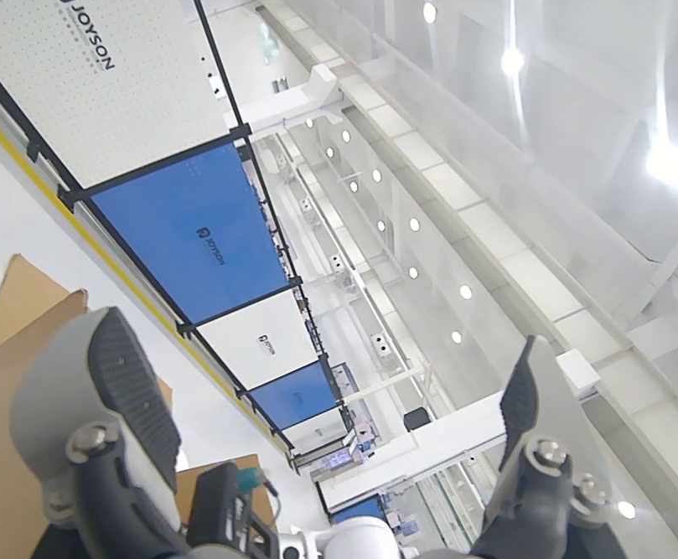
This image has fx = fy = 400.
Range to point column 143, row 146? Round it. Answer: 228 centimeters.
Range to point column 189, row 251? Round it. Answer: 288 centimeters.
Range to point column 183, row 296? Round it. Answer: 314 centimeters.
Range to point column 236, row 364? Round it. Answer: 392 centimeters.
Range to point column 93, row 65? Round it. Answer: 195 centimeters.
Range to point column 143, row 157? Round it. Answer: 233 centimeters.
